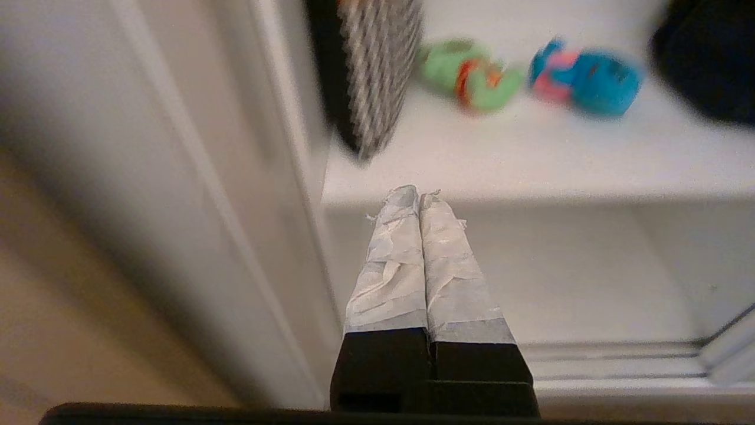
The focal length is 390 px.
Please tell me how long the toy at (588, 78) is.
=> Looks like 160mm.
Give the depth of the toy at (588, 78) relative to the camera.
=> Estimated at 559mm.
